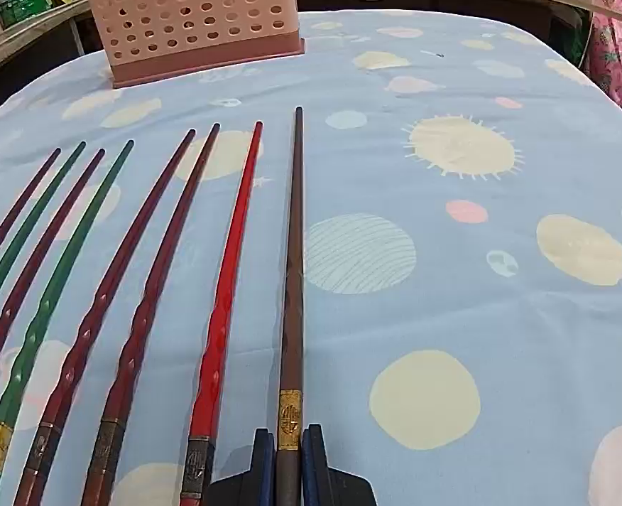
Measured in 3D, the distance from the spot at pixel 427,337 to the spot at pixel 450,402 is 1 inch.
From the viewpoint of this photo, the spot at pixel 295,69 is 13 inches away.
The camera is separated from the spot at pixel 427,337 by 6 inches.
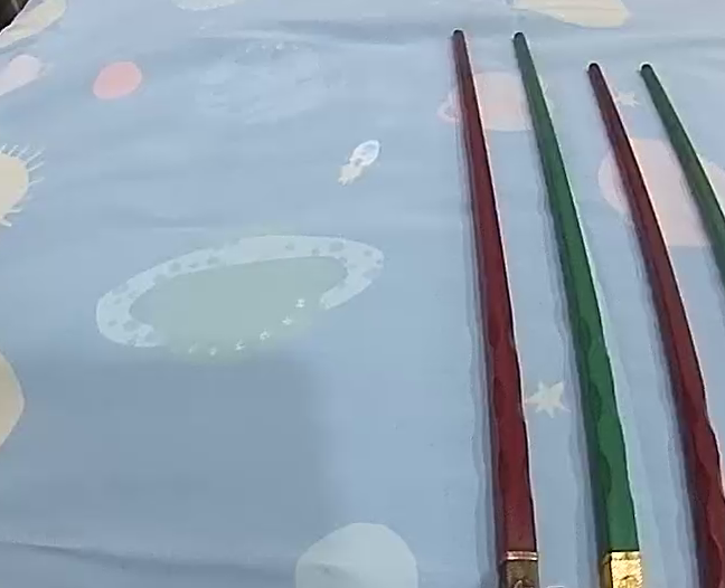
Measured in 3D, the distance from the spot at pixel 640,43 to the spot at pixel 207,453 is 9 inches.
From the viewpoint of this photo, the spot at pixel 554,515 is 5 inches away.
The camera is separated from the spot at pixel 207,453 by 6 inches.
